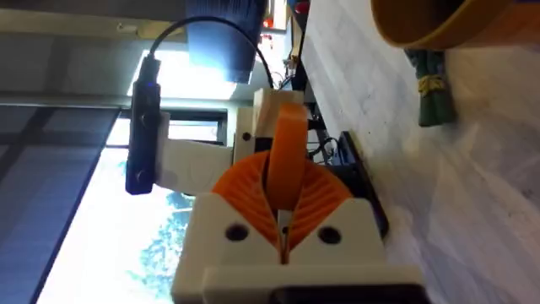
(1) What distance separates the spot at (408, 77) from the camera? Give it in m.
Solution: 0.35
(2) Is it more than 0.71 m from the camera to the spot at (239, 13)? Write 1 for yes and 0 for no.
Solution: 1
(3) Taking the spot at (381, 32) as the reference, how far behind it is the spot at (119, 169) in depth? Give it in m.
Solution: 3.00
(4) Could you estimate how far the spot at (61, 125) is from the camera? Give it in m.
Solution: 3.37
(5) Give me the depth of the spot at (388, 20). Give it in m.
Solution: 0.22
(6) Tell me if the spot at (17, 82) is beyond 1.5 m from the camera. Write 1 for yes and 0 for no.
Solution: 1
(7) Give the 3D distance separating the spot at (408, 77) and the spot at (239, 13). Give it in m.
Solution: 1.51
